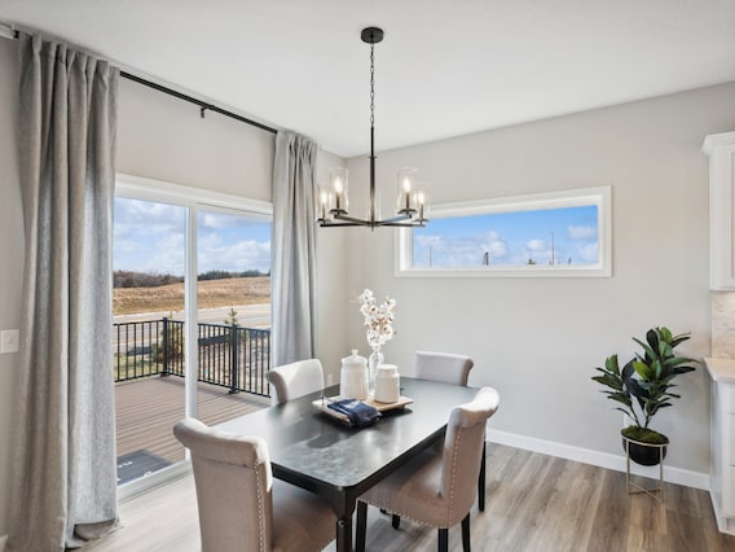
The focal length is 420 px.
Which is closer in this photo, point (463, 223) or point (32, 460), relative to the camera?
point (32, 460)

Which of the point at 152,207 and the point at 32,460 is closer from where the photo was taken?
the point at 32,460

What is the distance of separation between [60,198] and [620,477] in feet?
13.5

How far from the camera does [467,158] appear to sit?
397 centimetres

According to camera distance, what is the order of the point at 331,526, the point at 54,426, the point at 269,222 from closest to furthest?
the point at 331,526 → the point at 54,426 → the point at 269,222

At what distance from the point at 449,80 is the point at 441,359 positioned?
1972 millimetres

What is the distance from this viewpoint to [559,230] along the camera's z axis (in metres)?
3.67

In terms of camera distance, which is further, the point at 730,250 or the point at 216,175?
the point at 216,175

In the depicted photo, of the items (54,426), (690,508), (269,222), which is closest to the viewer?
(54,426)

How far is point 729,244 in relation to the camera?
8.67 feet

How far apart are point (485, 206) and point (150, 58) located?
9.33 ft

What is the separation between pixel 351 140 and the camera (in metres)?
4.19

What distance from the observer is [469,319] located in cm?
393

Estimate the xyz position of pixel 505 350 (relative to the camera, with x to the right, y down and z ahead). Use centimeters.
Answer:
(122, 66, 373)

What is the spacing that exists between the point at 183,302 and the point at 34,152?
4.47 feet

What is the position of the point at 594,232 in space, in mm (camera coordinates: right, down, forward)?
(1894, -361, 3507)

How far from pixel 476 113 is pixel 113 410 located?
3.35m

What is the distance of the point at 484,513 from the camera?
2669 millimetres

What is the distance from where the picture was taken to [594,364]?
334cm

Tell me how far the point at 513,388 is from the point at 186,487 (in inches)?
106

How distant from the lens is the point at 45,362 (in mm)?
2288

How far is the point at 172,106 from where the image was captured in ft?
9.99

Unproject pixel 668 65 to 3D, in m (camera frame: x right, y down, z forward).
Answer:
(1.90, -1.33, 2.66)
